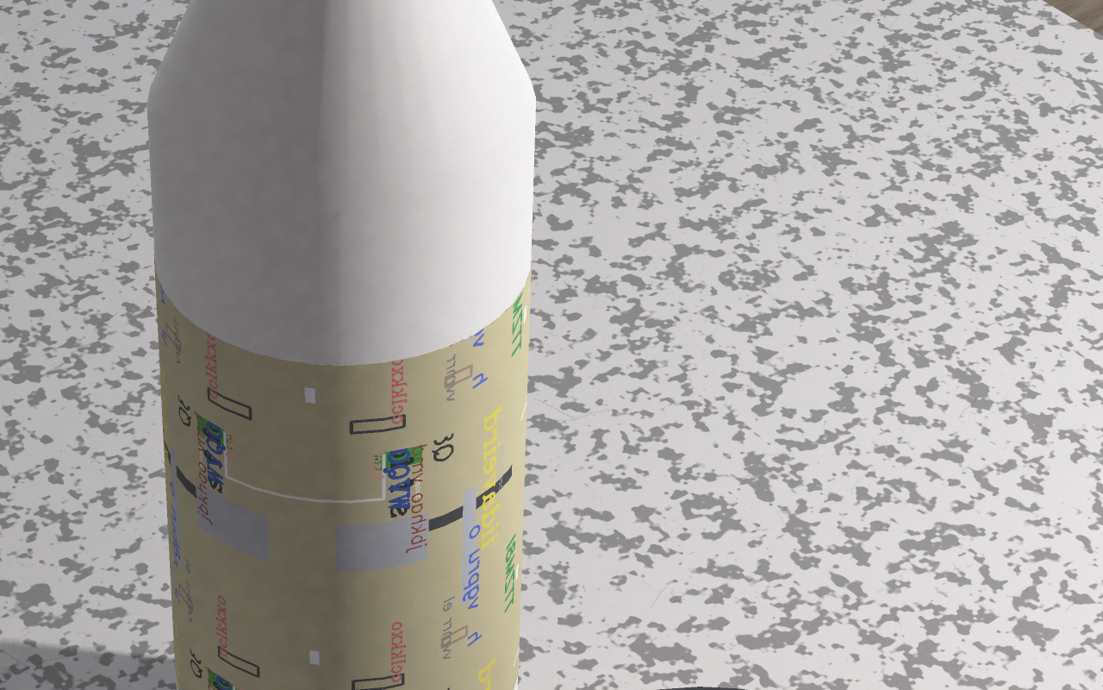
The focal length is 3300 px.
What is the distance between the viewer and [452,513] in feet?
2.192

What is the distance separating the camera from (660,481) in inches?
33.45

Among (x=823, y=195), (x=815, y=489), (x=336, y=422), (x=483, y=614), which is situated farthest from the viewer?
(x=823, y=195)

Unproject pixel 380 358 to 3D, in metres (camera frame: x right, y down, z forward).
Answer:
(-0.033, 0.003, 0.636)

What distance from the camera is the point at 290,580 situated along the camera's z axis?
0.670m

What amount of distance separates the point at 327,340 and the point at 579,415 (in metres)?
0.245

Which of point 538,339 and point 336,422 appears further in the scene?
point 538,339

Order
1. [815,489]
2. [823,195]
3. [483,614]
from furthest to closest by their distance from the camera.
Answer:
[823,195], [815,489], [483,614]

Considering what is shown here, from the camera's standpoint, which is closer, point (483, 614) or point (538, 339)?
point (483, 614)

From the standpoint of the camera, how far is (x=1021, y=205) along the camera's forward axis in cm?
95.7

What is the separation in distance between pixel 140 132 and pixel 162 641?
0.226m

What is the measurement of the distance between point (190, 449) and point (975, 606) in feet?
0.769

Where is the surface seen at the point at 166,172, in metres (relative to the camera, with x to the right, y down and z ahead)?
(-0.074, -0.033, 0.632)

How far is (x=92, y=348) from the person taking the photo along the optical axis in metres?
0.889

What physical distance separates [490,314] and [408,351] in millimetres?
20

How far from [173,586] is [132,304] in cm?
21.3

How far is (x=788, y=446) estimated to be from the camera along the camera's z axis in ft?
2.832

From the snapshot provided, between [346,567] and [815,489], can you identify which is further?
[815,489]

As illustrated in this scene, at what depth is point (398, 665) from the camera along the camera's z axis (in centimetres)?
68.5

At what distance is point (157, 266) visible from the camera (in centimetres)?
65.6

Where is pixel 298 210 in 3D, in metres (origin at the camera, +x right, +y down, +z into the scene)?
(-0.047, -0.025, 0.615)

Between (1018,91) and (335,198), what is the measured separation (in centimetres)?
43.7

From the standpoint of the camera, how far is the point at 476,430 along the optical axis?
660mm
